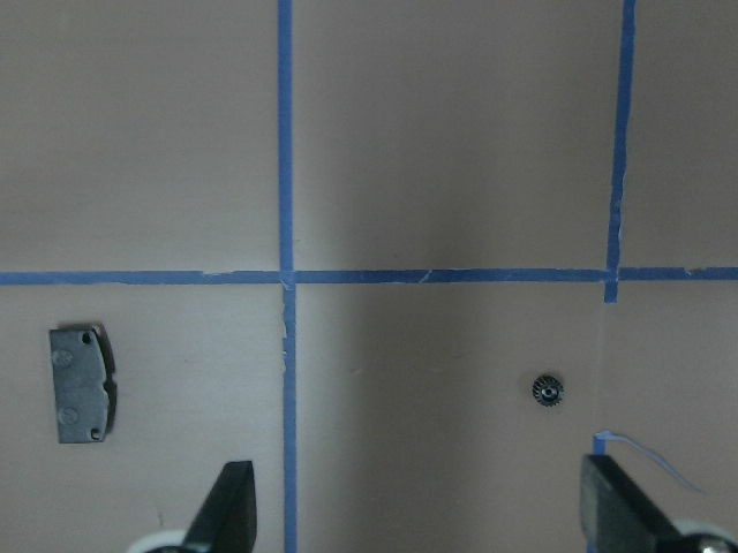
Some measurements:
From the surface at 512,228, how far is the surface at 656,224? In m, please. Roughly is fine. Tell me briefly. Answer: Straight line: 0.11m.
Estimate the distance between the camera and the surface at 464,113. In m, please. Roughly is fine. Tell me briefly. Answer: The camera is 0.39m from the surface at 464,113.
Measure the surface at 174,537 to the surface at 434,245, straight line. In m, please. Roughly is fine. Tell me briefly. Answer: ~0.31m
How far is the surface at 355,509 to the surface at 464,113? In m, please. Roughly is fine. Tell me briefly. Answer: They're about 0.32m apart.
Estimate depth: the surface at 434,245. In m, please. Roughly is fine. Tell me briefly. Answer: Approximately 0.40m.
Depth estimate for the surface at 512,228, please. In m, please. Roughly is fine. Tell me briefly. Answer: Approximately 0.40m.
